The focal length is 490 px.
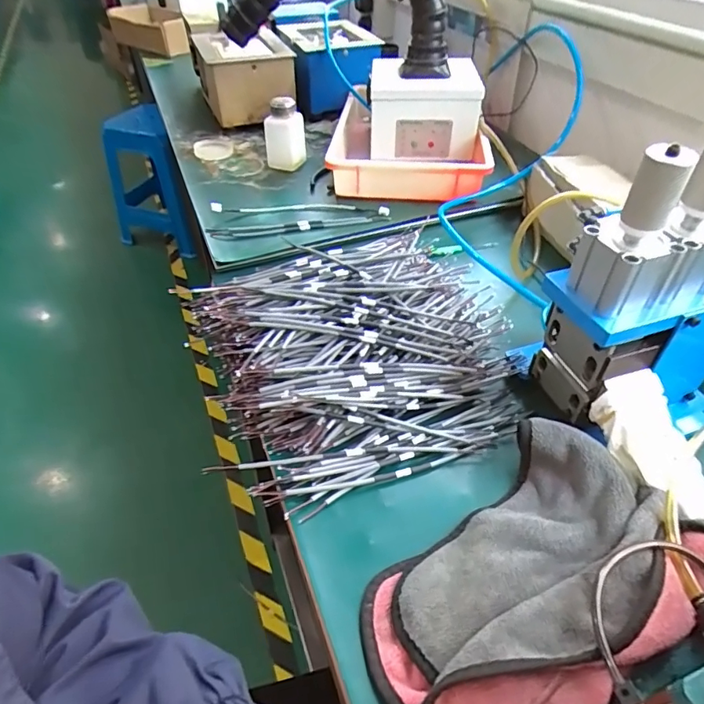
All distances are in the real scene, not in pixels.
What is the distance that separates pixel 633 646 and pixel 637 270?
24.2 centimetres

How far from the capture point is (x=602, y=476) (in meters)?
0.391

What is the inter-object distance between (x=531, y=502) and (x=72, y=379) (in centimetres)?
177.0

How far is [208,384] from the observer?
1.542 m

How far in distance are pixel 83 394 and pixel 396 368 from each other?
1.605 m

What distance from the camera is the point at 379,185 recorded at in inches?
29.54

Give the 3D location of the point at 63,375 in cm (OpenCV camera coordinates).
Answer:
(-102.4, 8.5, 175.8)

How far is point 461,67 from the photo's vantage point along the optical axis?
819mm

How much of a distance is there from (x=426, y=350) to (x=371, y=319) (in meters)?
0.063

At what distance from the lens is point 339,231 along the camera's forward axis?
70.8cm

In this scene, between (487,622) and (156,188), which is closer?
(487,622)

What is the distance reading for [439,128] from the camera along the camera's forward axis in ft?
2.586

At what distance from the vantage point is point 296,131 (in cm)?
78.4

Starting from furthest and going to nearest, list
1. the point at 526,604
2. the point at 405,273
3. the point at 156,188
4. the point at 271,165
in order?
the point at 156,188, the point at 271,165, the point at 405,273, the point at 526,604

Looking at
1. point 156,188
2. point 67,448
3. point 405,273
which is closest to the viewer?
point 405,273

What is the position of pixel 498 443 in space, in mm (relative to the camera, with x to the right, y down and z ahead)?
(139, 87, 468)

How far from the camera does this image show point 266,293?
0.514m

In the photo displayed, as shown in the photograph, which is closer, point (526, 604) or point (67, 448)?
point (526, 604)

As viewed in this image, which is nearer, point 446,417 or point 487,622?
point 487,622

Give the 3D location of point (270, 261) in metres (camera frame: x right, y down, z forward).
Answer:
(-0.107, -0.119, 0.649)

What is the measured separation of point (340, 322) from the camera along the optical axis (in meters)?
0.494

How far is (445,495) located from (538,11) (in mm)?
815

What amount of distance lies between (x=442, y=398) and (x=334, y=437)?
115 millimetres
